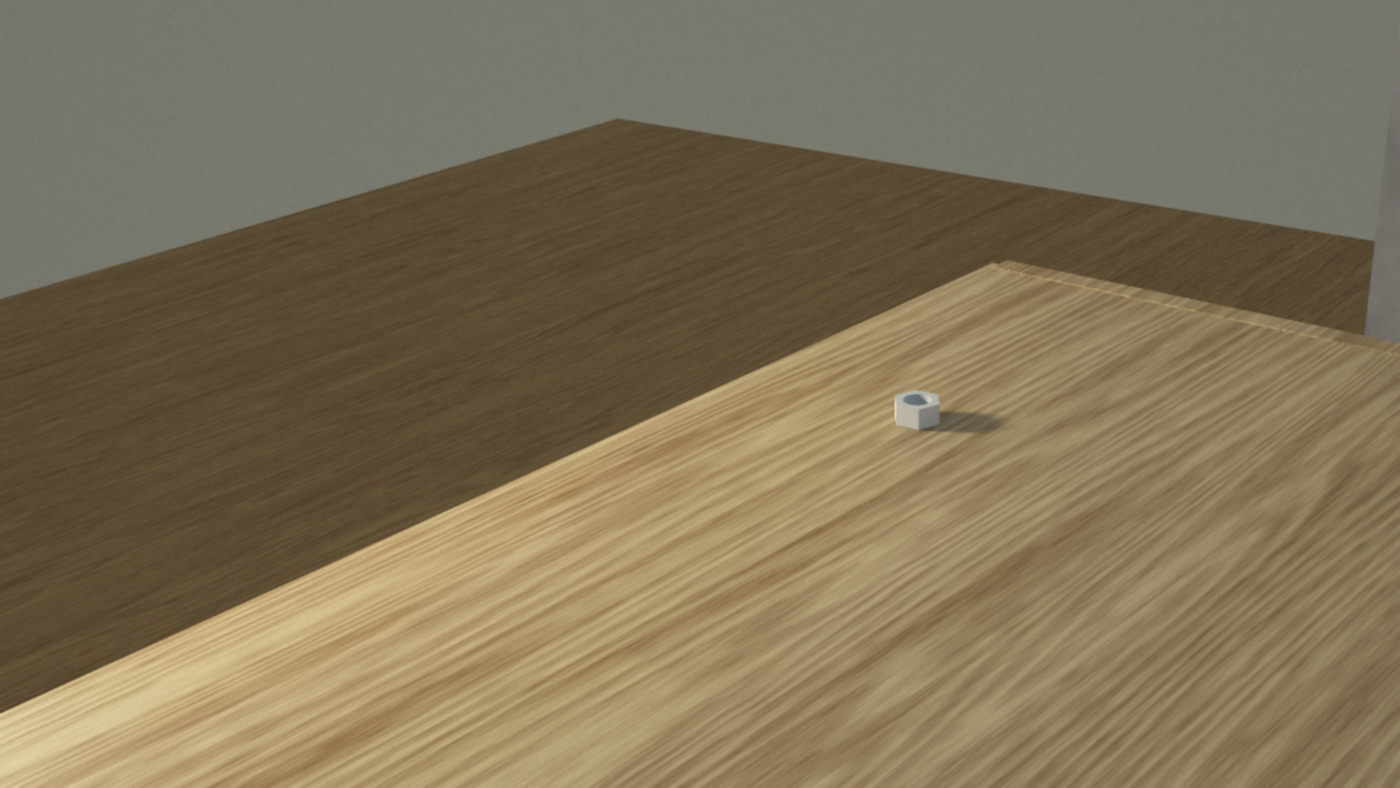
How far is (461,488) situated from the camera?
3.493m

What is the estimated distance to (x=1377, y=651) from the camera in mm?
357

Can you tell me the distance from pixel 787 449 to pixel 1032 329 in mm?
124

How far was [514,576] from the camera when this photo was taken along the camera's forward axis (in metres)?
0.409

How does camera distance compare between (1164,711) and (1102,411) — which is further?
(1102,411)

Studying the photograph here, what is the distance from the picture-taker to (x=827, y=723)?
13.50 inches

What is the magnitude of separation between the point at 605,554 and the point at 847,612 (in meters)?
0.069

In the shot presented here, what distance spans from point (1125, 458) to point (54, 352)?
4.388 meters

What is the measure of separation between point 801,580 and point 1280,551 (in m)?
0.119

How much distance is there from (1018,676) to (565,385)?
12.049 feet

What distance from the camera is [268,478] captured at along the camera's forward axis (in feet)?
11.784

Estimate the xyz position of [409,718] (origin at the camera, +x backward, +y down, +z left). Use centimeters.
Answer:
(-35.3, 7.1, 6.3)

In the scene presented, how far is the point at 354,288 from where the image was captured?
4.793 m

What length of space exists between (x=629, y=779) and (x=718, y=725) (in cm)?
2.5

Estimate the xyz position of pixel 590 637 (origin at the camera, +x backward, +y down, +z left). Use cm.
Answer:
(-38.0, 5.7, 2.6)

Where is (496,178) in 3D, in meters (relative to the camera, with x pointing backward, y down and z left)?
(-5.875, -0.782, 0.738)

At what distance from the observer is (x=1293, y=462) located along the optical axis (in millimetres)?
446

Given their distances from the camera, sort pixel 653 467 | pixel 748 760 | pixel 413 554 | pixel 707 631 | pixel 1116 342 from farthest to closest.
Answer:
pixel 1116 342, pixel 653 467, pixel 413 554, pixel 707 631, pixel 748 760

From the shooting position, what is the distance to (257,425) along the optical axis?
12.706 ft

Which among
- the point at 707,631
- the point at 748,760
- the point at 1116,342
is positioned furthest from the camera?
the point at 1116,342

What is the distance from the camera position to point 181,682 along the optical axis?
0.371 metres

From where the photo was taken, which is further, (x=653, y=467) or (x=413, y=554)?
(x=653, y=467)

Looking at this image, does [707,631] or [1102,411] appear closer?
[707,631]
